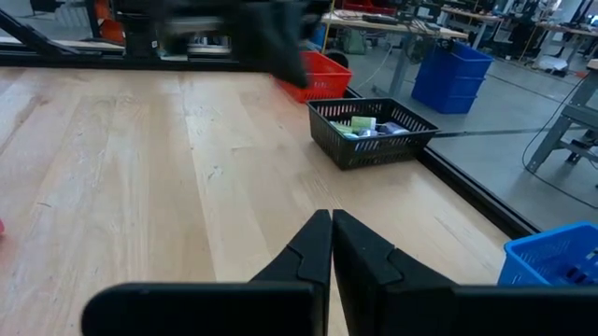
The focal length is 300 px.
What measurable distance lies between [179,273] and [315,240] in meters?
0.190

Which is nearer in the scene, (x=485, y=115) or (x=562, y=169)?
(x=562, y=169)

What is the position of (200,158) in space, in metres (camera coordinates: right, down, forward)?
(-0.120, -0.013, 0.360)

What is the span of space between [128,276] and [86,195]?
11.1cm

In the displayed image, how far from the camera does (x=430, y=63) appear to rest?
2.743m

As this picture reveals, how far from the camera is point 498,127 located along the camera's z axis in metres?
2.697

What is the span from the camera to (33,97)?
42.3 cm

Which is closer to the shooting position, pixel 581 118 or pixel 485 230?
pixel 485 230

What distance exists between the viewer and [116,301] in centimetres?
3.6

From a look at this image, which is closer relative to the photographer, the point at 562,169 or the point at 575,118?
the point at 575,118

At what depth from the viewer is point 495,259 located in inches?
11.40

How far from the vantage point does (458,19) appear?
4648 mm

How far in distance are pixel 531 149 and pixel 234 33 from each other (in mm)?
2877

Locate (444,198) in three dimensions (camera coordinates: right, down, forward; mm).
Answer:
(170, 35, 361)

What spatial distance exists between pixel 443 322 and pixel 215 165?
0.336 metres

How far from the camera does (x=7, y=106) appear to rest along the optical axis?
39.2 cm

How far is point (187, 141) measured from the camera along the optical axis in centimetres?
38.6
